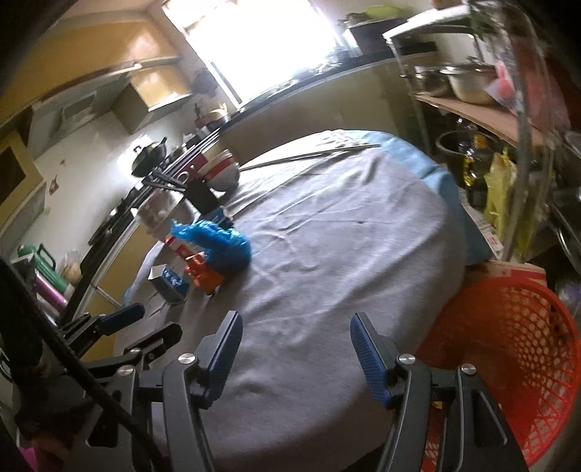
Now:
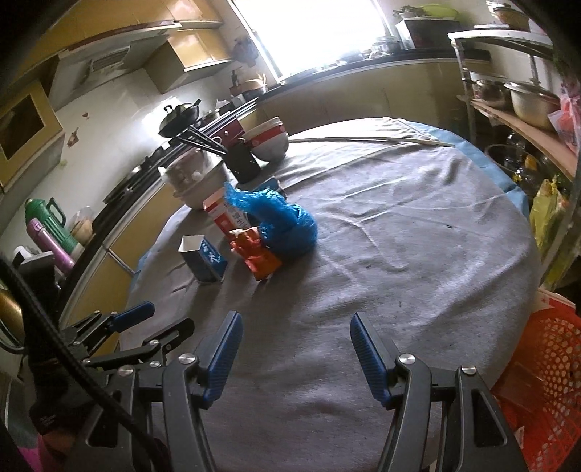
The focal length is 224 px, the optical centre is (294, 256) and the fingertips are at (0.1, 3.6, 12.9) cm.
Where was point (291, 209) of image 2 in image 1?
[223, 233]
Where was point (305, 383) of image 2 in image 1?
[238, 369]
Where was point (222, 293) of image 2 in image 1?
[185, 309]
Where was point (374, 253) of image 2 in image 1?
[291, 258]
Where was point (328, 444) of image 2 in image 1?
[257, 418]
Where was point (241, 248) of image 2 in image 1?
[194, 270]
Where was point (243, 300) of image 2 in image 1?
[200, 312]
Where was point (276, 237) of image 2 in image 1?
[214, 258]
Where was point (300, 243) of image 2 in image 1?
[235, 259]
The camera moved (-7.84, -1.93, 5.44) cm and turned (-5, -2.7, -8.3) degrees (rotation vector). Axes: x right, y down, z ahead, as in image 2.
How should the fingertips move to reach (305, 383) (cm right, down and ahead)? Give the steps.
In image 1: (238, 369)
Lens distortion: too large to triangulate
Depth ≈ 18.2 cm
Right of the camera ≈ 1.0 cm
Down from the camera ≈ 11.7 cm
Offset = (right, down, depth) - fingertips = (1.0, 11.7, 18.2) - (0.1, 3.6, 12.9) = (0.9, 8.1, 5.3) cm
Between the fingers? no
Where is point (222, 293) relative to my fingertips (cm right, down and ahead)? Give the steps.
In image 1: (185, 309)
Lens distortion: too large to triangulate
Depth ≈ 31.3 cm
Right of the camera ≈ -10.5 cm
Down from the camera ≈ 5.4 cm
Offset = (right, down, depth) - fingertips = (-10.5, 5.4, 31.3) - (0.1, 3.6, 12.9) = (-10.6, 1.8, 18.4) cm
Between the fingers? no
